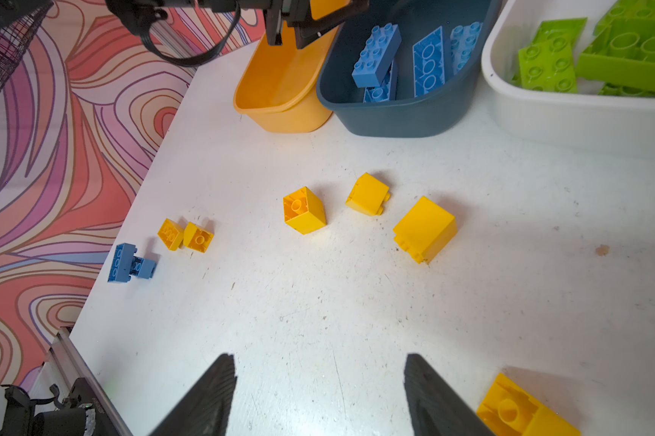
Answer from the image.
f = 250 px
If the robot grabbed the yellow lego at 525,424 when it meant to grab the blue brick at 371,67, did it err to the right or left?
Right.
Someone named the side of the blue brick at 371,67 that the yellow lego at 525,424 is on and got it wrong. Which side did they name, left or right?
Left.
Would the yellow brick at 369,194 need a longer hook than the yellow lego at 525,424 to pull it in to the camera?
Yes.
